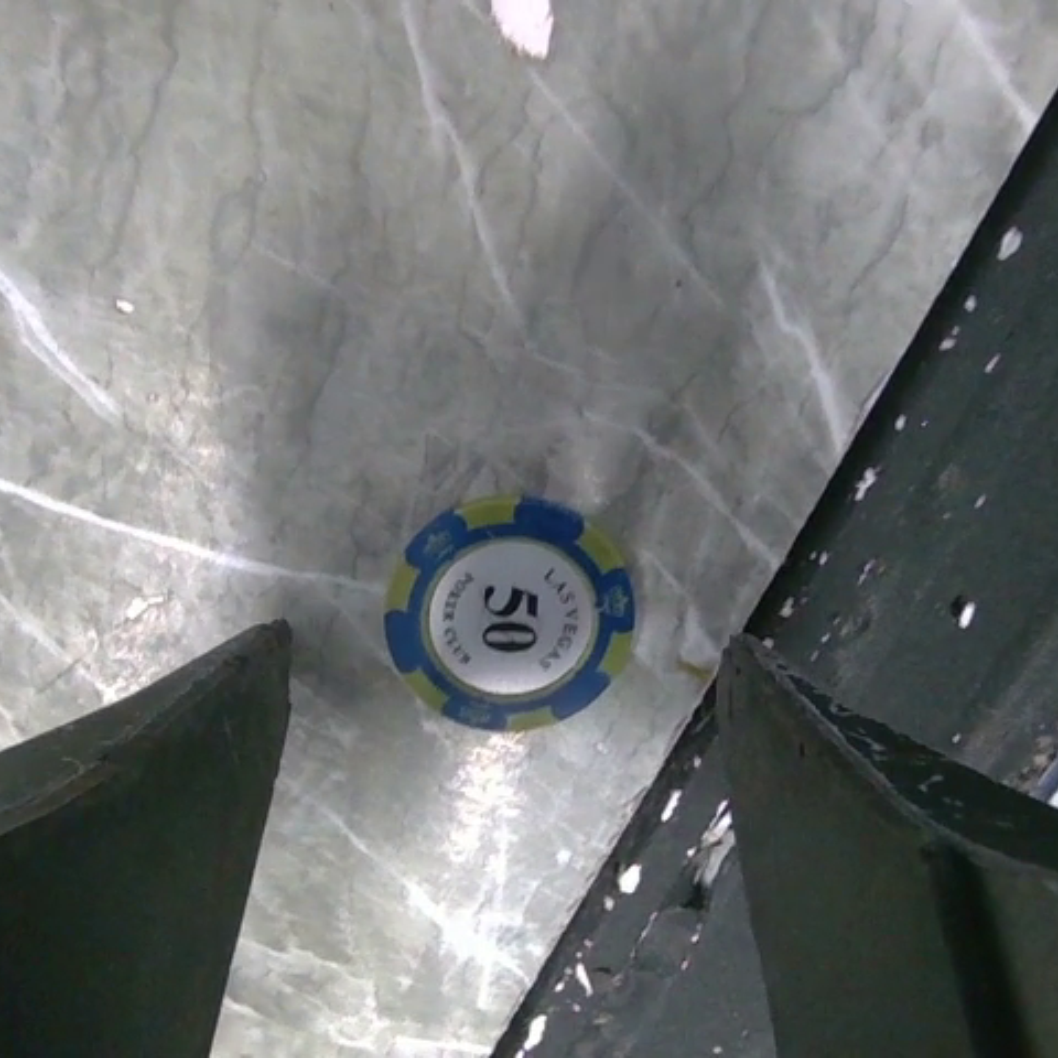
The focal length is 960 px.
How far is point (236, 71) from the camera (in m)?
0.13
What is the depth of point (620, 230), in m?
0.14
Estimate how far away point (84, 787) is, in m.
0.08
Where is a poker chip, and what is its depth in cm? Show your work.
Location: (512, 585)
Opposite edges: (386, 612), (633, 612)
Apparent span = 633 − 386 = 247 px
Physical span ≈ 4.0 cm
Distance = focal length × physical span ÷ apparent span = 960 × 4.0 ÷ 247 = 15.5 cm
